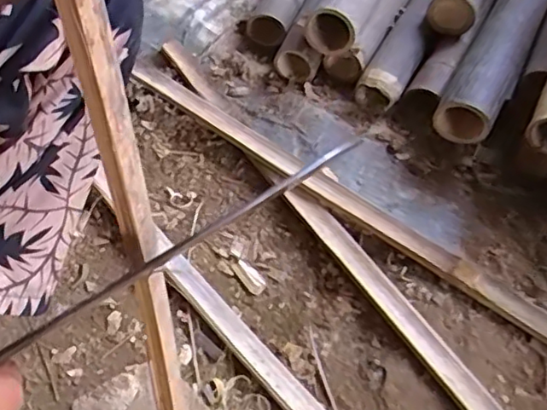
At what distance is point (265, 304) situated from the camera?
649 millimetres

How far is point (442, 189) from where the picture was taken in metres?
0.757

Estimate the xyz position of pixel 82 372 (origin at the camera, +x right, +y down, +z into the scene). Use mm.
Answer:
(-187, 164, 570)

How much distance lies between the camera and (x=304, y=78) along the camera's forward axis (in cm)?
82.3

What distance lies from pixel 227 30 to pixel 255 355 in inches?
19.97

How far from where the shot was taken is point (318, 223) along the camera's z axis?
69.5cm

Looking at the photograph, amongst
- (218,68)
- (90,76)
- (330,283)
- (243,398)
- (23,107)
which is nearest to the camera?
(90,76)

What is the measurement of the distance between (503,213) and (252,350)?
0.353 metres

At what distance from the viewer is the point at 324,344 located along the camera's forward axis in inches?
24.91

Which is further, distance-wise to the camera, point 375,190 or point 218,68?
point 218,68

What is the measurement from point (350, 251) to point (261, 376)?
0.173 m

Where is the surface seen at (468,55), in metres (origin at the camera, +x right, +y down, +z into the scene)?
(0.247, -0.193, 0.781)

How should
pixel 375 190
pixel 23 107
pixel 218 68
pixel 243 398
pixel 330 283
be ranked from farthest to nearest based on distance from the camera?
pixel 218 68 > pixel 375 190 > pixel 330 283 > pixel 243 398 > pixel 23 107

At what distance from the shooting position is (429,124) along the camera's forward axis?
79.1cm

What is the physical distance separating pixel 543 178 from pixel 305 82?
322 millimetres

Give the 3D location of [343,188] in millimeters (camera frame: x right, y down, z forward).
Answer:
(81, -20, 713)

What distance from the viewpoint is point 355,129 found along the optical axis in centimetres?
80.1

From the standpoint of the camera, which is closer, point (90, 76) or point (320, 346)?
point (90, 76)

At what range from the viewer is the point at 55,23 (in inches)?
14.94

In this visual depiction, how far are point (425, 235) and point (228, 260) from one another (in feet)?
0.738

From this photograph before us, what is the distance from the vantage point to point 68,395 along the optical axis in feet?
1.827

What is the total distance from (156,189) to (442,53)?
0.430m

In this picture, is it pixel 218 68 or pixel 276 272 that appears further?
pixel 218 68
